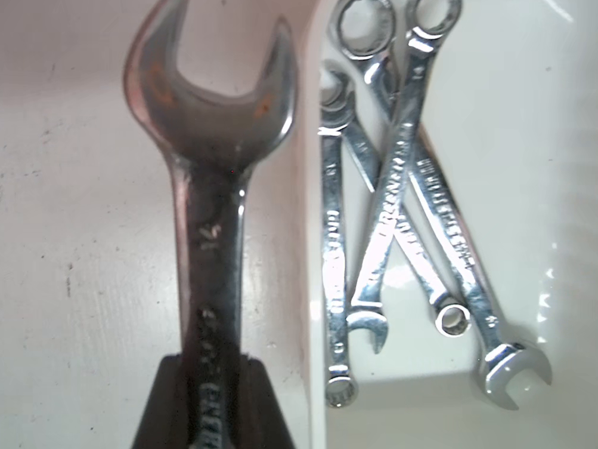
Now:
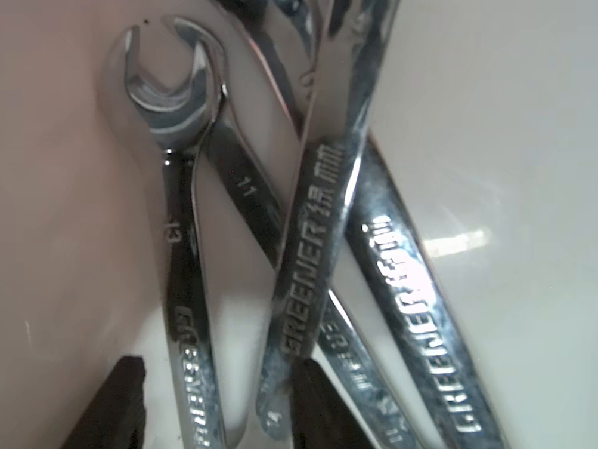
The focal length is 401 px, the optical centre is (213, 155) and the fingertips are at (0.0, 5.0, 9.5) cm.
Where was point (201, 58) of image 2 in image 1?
[350, 87]
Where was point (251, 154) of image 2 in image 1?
[365, 132]
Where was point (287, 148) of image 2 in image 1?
[383, 128]
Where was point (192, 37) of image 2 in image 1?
[345, 78]
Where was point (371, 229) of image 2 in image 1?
[420, 167]
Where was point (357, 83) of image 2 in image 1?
[417, 100]
